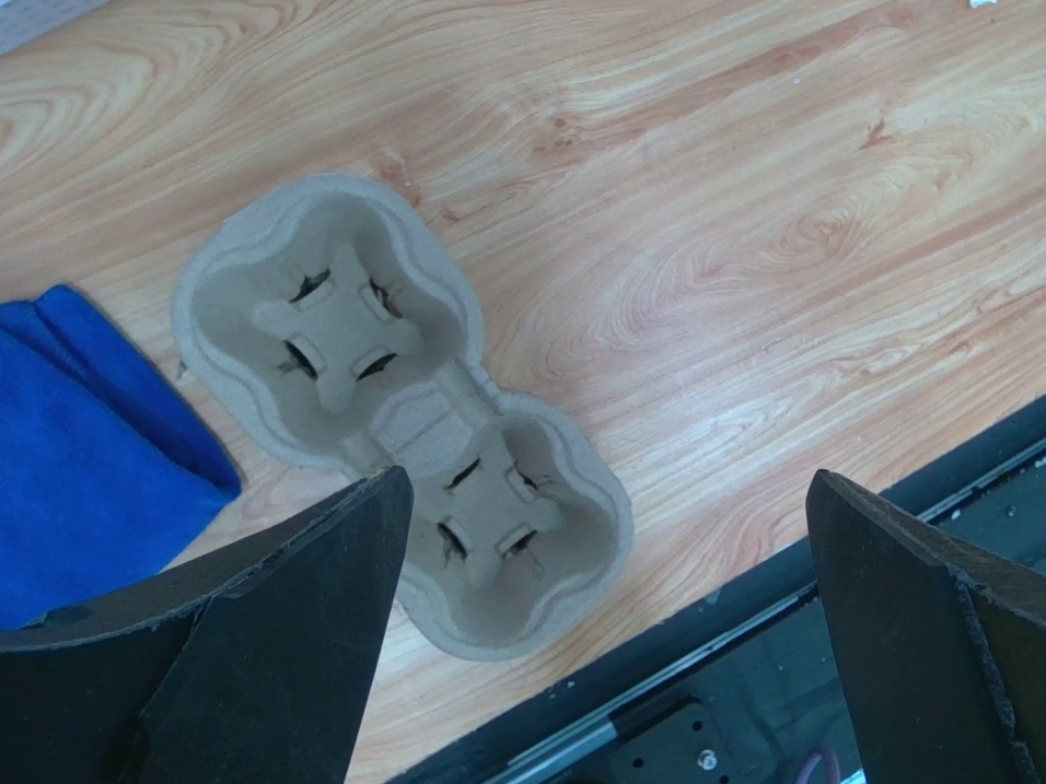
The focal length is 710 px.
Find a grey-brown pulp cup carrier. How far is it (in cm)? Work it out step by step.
Position in the image: (394, 410)
Endpoints: (232, 216), (588, 611)
Size in pixels = sqrt((588 - 232)^2 + (611 - 216)^2) = 532 px
Actual size ≈ 21.7 cm
Distance from the camera = focal length * actual size / size in pixels = 710 * 21.7 / 532 = 29.0 cm
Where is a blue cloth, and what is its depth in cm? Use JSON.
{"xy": [33, 460], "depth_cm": 30.3}
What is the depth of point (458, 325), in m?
0.29
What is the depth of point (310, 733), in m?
0.10
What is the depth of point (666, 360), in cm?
40.8
